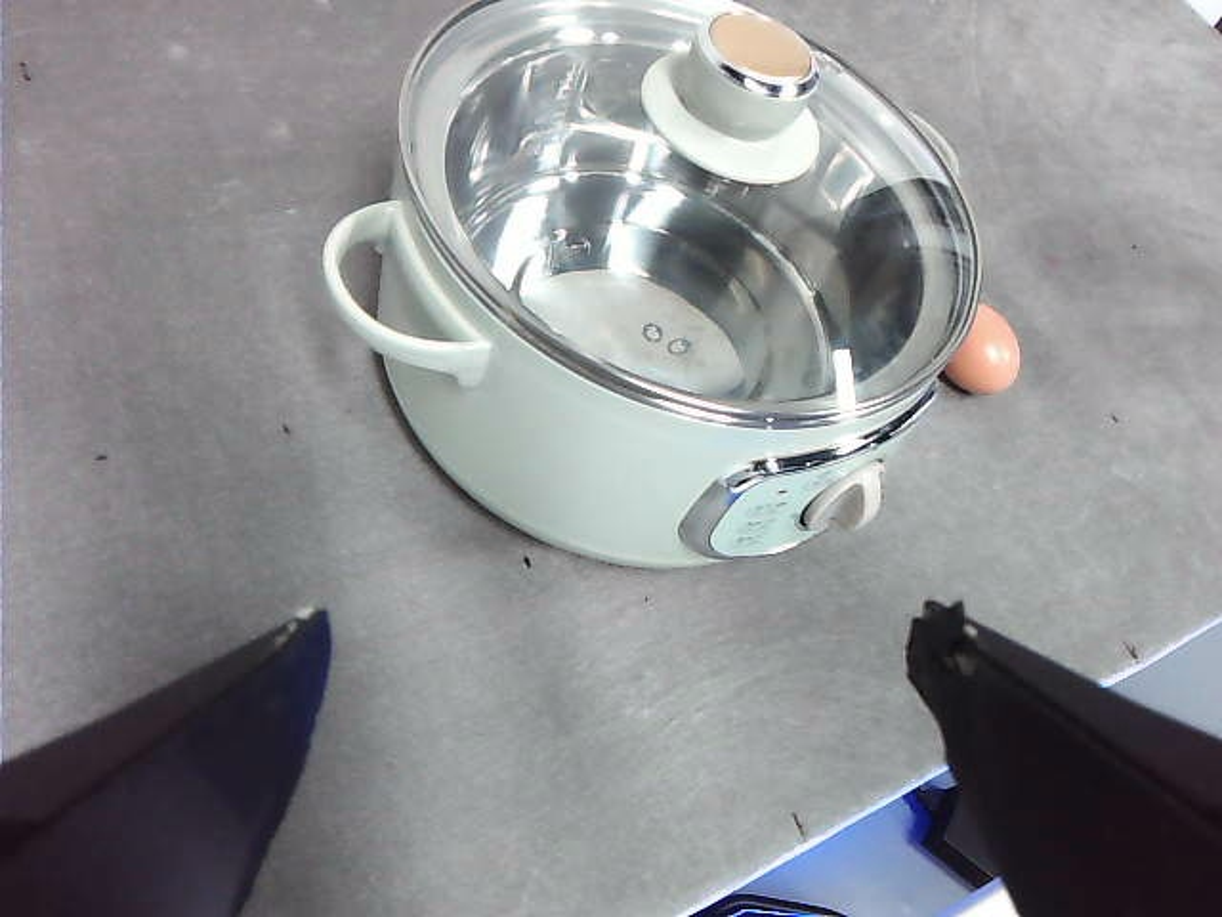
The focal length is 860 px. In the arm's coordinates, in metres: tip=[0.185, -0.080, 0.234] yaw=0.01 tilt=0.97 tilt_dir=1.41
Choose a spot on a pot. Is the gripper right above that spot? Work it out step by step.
Pot: pixel (575, 423)
Going straight down, the gripper lands at: (476, 876)
Gap right in the picture ≈ 0.011 m
Gap up in the picture ≈ 0.125 m
Picture right, in the arm's axes = (cos(yaw), sin(yaw)) = (cos(0.01), sin(0.01)) = (1.000, 0.010)
Picture up, in the arm's axes = (-sin(yaw), cos(yaw)) = (-0.010, 1.000)
Move = gap right × picture right + gap up × picture up = 0.011 × (1.000, 0.010) + 0.125 × (-0.010, 1.000) = (0.010, 0.125) m
Goal = tip + move = (0.185, -0.080) + (0.010, 0.125) = (0.195, 0.045) m
Distance to move = √(0.010² + 0.125²) = 0.125 m
Lined up (within 0.02 m)? 0.125 ≥ 0.02, so no
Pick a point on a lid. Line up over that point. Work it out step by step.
Lid: pixel (697, 213)
Going straight down, the gripper lands at: (476, 876)
Gap right in the picture ≈ 0.081 m
Gap up in the picture ≈ 0.307 m
Picture right, in the arm's axes = (cos(yaw), sin(yaw)) = (cos(0.01), sin(0.01)) = (1.000, 0.010)
Picture up, in the arm's axes = (-sin(yaw), cos(yaw)) = (-0.010, 1.000)
Move = gap right × picture right + gap up × picture up = 0.081 × (1.000, 0.010) + 0.307 × (-0.010, 1.000) = (0.078, 0.308) m
Goal = tip + move = (0.185, -0.080) + (0.078, 0.308) = (0.263, 0.228) m
Distance to move = √(0.078² + 0.308²) = 0.318 m
Already lined up (within 0.02 m)? 0.318 ≥ 0.02, so no
